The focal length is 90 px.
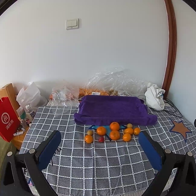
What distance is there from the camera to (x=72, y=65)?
618 millimetres

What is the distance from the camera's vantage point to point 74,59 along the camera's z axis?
0.599 metres

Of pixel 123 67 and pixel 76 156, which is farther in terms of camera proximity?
pixel 123 67

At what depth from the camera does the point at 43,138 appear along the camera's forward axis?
0.312 meters

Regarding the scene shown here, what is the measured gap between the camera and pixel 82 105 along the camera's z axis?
0.484 metres

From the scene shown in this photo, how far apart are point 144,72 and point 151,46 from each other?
9.40 inches

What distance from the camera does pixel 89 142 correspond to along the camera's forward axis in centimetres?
31.9

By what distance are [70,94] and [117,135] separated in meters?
0.366

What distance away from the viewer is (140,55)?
601 millimetres

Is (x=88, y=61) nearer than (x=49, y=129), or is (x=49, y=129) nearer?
(x=49, y=129)

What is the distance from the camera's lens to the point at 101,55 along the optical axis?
1.959 feet

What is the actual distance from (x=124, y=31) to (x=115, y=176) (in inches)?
31.17

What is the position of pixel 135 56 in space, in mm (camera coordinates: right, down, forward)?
(274, -313, 606)

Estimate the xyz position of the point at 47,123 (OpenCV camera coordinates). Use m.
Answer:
(-0.253, 0.123, 0.400)

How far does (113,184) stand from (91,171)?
8.5 cm

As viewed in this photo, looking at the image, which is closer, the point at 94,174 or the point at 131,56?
the point at 94,174

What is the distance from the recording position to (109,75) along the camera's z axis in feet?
2.075
